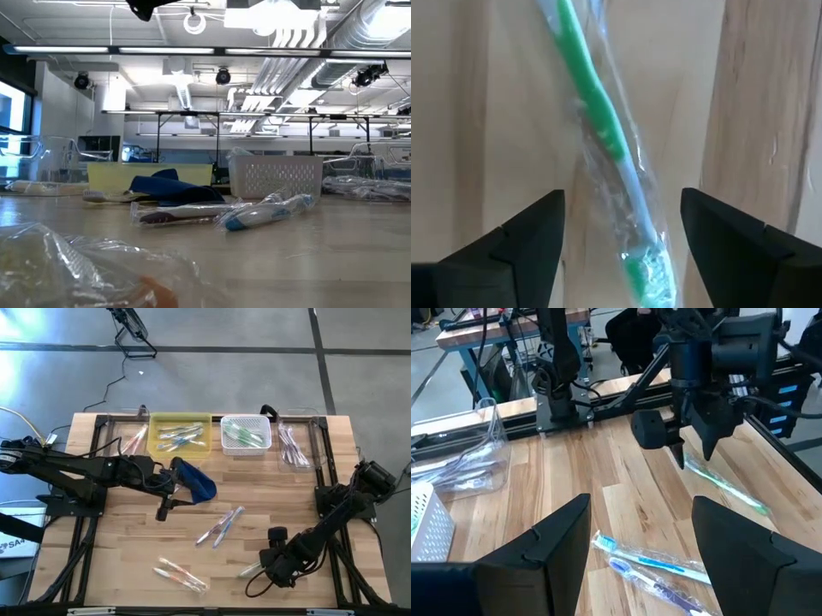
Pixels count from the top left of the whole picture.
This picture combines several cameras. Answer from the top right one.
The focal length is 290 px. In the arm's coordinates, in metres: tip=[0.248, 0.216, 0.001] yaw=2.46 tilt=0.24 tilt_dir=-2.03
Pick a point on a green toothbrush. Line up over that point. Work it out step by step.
Green toothbrush: at (597, 113)
Going straight down, the gripper lands at: (628, 194)
Error right in the picture ≈ -0.012 m
Error up in the picture ≈ 0.031 m
Picture right, in the arm's axes = (cos(yaw), sin(yaw)) = (cos(2.46), sin(2.46)) = (-0.777, 0.630)
Picture up, in the arm's axes = (-sin(yaw), cos(yaw)) = (-0.630, -0.777)
Move = error right * picture right + error up * picture up = -0.012 * (-0.777, 0.630) + 0.031 * (-0.630, -0.777) = (-0.010, -0.032) m
Goal = tip + move = (0.248, 0.216) + (-0.010, -0.032) = (0.238, 0.184) m
Length of the move = sqrt((-0.010)^2 + (-0.032)^2) = 0.034 m
Lined up to begin with (within 0.02 m)? 0.034 >= 0.02, so no
